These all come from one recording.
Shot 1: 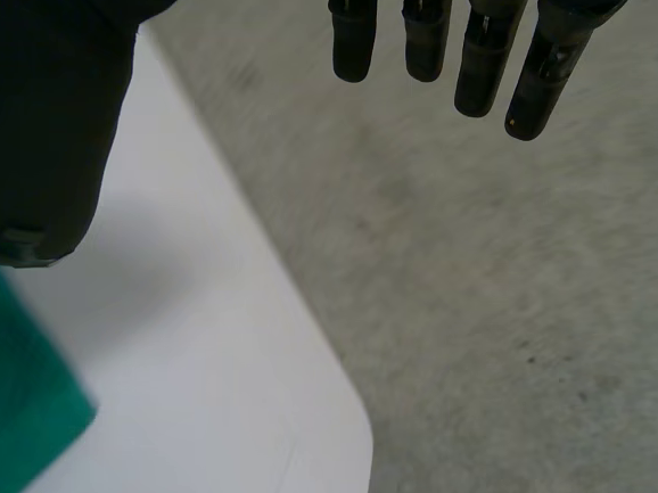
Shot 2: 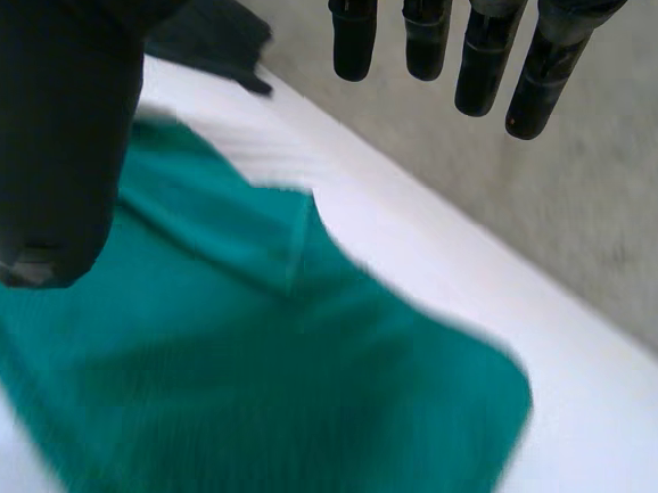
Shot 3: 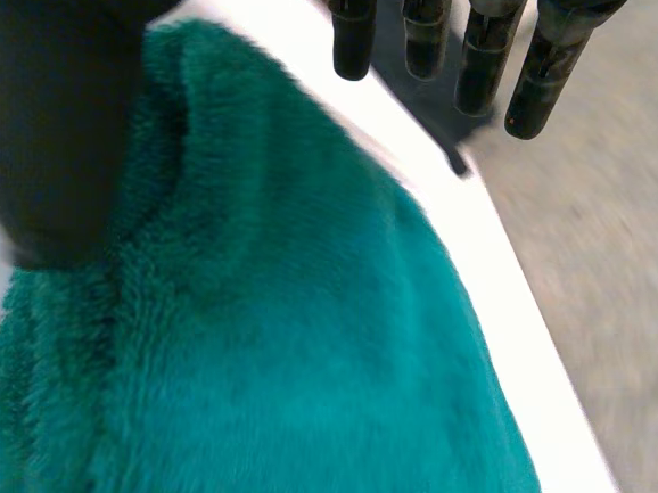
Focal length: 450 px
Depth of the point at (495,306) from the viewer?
46.2 cm

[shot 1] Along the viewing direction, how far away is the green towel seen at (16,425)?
18.0 cm

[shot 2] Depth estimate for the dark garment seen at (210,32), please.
59.2 cm

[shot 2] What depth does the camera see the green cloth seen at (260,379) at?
18.2 cm

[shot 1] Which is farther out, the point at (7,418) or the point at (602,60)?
The point at (602,60)

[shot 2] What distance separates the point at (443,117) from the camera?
62.8 cm

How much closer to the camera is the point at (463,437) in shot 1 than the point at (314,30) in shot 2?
18.0 cm

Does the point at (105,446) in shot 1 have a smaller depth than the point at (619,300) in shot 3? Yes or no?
Yes

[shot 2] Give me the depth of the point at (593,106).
51.8 cm

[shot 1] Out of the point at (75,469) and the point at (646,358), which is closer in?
The point at (75,469)

